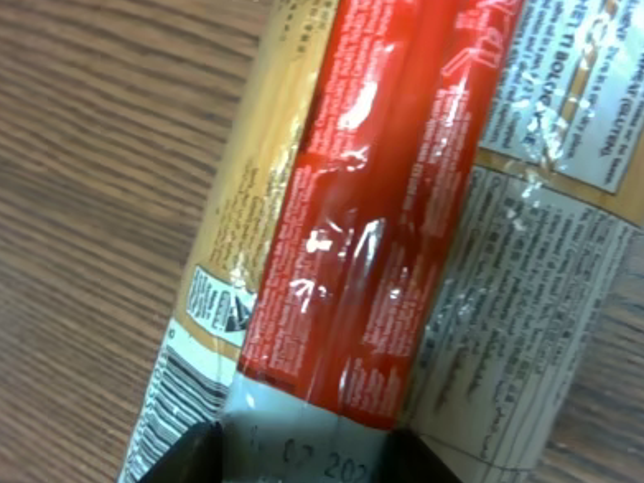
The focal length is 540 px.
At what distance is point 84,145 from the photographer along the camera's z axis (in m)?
0.155

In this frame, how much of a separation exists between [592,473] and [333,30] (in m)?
0.105

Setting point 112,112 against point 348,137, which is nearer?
point 348,137

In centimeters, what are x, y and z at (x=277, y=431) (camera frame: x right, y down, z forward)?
(-0.8, 3.4, 9.4)

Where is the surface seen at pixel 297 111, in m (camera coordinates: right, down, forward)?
(-0.005, -0.024, 0.098)

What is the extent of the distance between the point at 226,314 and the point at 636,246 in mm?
86

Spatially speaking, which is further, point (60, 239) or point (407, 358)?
point (60, 239)

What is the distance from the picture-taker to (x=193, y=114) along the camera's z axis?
5.72 inches

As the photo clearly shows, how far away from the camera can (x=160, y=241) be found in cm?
14.7

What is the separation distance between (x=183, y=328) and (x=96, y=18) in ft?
0.332

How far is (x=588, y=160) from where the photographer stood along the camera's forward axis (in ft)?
0.294

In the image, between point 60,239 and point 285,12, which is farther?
point 60,239

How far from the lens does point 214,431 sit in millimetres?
90

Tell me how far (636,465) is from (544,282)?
53mm

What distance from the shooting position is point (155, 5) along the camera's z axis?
0.150m

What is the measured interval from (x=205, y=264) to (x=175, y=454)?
0.140 ft

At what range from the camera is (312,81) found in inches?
3.80

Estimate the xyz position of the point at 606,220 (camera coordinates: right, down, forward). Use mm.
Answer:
(48, -4, 92)

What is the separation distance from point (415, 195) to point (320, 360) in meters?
0.033

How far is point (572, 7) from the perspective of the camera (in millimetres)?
89

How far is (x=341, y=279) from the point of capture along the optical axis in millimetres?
92
